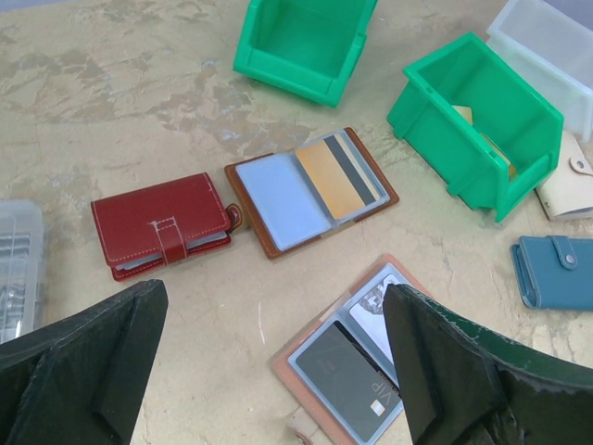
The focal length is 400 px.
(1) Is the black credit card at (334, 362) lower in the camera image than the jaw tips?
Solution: Yes.
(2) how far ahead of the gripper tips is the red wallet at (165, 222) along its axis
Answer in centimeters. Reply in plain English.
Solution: In the gripper's forward direction, the gap from the tips to the red wallet at (165, 222) measures 14.4 centimeters.
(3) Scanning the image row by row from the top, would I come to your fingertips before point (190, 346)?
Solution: Yes.
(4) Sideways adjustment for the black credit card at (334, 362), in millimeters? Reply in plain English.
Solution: Compared with the fingertips, the black credit card at (334, 362) sits off to the side by 41 millimeters right.
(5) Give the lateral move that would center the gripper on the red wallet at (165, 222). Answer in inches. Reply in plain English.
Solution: To line the gripper up with the red wallet at (165, 222), it needs to move 4.0 inches left.
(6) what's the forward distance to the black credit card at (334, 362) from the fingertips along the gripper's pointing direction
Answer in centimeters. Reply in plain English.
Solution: The gripper's remaining advance to be level with the black credit card at (334, 362) is 5.7 centimeters.
